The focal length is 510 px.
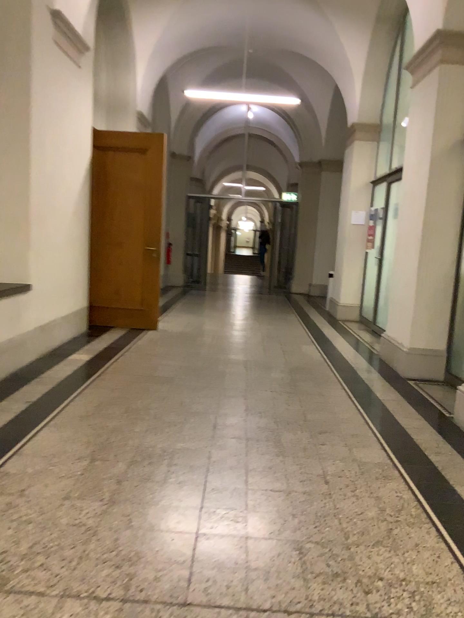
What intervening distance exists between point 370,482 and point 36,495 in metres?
1.58

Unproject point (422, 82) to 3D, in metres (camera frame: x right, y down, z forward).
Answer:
(1.75, -2.01, 4.68)

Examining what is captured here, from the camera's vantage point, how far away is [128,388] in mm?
3799

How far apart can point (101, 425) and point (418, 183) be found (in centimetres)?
353

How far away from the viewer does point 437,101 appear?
4.62 meters

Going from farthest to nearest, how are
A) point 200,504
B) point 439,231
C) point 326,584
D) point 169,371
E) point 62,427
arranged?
point 439,231
point 169,371
point 62,427
point 200,504
point 326,584

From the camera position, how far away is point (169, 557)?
1.88 meters

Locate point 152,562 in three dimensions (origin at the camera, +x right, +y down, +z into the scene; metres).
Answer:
(-0.28, 0.93, 1.84)

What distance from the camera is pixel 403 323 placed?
4828mm

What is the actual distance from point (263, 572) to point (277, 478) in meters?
0.74

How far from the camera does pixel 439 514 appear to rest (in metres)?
2.29

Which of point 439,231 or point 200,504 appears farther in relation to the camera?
point 439,231

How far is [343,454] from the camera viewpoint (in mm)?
2889

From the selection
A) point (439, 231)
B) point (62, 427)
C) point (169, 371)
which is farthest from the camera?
point (439, 231)

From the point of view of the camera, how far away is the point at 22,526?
79.2 inches

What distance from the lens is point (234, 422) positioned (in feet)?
10.7

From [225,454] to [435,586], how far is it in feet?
4.13

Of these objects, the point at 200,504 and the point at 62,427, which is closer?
the point at 200,504

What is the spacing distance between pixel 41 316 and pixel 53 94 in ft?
6.38

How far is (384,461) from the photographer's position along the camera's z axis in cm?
282

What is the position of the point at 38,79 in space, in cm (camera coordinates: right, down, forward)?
(-159, -184, 425)

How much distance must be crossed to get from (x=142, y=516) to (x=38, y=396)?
68.5 inches
